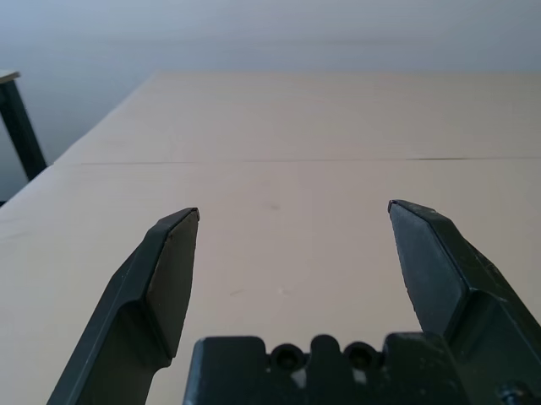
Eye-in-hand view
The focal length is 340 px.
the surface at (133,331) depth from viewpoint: 77 millimetres.
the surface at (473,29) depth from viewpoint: 742 millimetres.
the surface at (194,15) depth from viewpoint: 764 millimetres.
